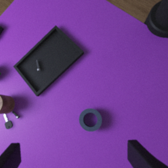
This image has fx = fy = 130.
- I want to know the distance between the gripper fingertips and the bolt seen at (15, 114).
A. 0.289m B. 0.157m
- A
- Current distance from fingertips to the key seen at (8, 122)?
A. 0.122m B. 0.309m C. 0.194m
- B
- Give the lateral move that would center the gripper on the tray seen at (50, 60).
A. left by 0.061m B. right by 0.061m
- A
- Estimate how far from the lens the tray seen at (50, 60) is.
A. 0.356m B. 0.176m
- A
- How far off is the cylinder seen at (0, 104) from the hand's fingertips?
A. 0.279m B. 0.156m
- A
